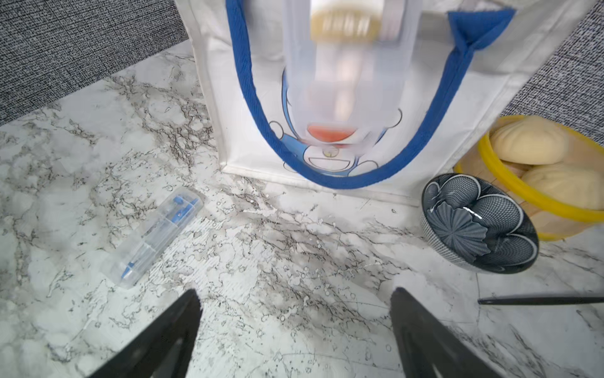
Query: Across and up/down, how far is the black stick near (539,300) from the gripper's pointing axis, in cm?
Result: right 27.9; down 13.2
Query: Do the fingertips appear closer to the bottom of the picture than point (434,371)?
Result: no
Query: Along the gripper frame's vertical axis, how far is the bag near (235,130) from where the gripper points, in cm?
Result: up 2.1
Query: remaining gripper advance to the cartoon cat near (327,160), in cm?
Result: 18.8
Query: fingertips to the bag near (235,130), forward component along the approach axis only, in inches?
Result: 8.5
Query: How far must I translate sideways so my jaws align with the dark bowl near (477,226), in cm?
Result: right 23.3
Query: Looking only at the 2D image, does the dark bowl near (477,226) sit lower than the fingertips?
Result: no
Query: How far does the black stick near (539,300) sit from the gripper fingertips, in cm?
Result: 32.4
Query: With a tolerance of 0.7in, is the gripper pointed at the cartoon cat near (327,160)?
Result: no
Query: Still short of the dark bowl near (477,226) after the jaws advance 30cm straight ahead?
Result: no
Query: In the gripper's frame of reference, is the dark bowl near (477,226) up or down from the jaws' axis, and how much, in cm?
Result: down 7.8
